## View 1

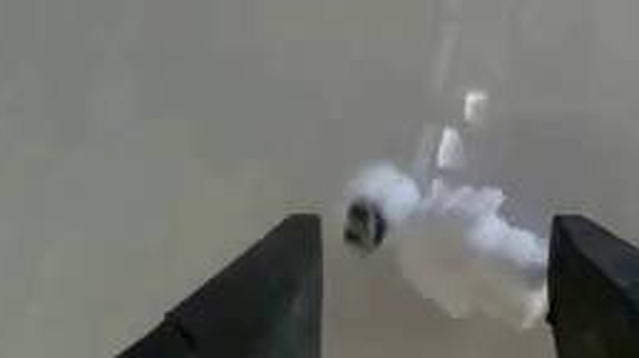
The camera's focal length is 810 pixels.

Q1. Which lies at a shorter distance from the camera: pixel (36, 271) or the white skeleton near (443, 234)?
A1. white skeleton near (443, 234)

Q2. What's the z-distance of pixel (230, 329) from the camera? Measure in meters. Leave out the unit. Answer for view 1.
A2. 0.075

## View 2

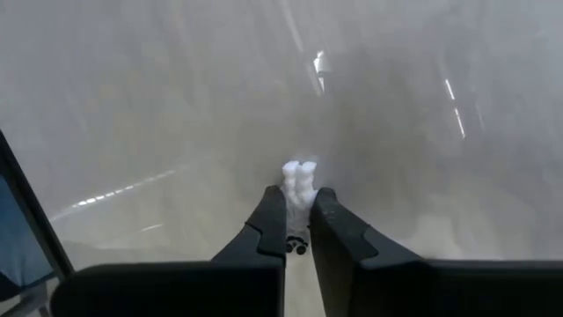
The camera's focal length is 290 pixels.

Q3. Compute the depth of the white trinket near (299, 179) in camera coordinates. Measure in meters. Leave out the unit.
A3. 0.096

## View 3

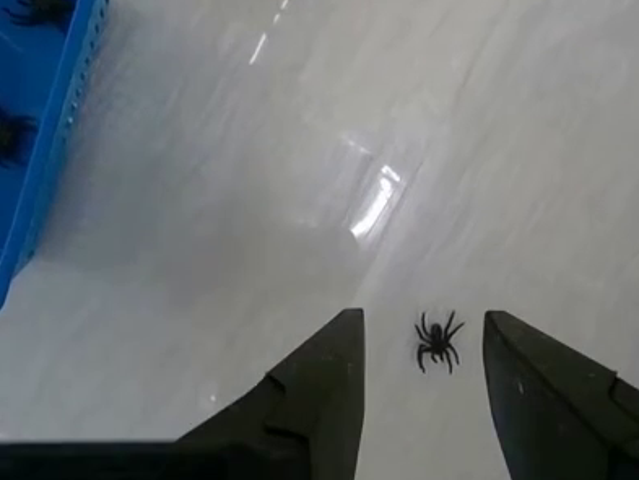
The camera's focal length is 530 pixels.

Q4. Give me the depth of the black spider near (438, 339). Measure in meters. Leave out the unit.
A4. 0.275

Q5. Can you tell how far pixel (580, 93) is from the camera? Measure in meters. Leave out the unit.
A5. 0.278

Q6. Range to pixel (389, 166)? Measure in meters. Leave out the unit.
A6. 0.267

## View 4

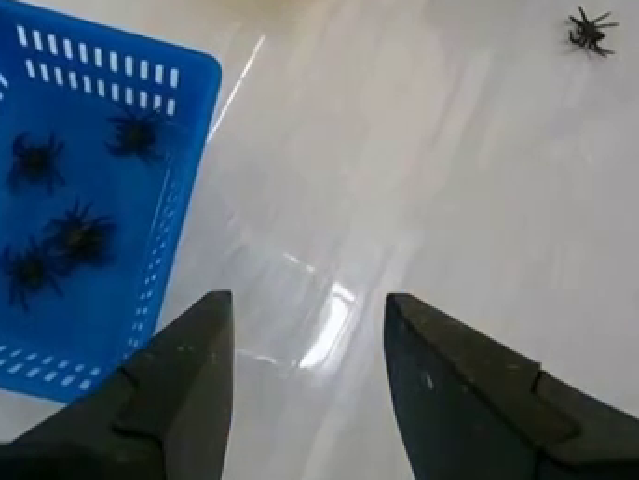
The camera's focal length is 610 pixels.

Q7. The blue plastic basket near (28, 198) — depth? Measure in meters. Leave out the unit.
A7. 0.278

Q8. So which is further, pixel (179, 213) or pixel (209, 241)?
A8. pixel (209, 241)

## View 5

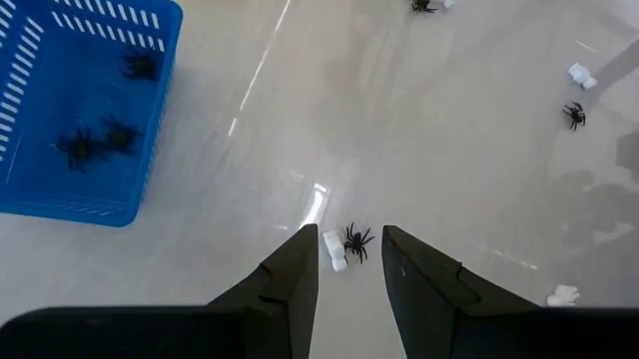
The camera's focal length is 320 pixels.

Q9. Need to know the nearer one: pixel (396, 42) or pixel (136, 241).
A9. pixel (136, 241)

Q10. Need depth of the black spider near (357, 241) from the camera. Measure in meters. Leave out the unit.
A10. 0.286

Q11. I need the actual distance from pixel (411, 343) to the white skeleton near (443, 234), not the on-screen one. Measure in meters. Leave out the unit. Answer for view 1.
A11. 0.020

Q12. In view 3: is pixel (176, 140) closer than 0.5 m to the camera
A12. Yes

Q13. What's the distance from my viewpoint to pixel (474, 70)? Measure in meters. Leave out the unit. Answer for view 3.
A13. 0.270

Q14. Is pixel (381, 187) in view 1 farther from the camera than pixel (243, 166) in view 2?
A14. Yes

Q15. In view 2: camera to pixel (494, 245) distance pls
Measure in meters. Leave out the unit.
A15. 0.086

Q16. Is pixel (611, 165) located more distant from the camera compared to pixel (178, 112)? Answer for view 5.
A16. Yes

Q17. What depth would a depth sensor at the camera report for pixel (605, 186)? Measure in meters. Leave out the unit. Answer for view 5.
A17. 0.376

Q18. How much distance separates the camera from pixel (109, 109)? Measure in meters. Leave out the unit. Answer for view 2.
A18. 0.109

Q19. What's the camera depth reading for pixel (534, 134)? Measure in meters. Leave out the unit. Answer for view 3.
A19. 0.276

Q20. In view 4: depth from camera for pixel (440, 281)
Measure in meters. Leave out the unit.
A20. 0.326

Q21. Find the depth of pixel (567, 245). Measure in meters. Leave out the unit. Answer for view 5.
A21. 0.349

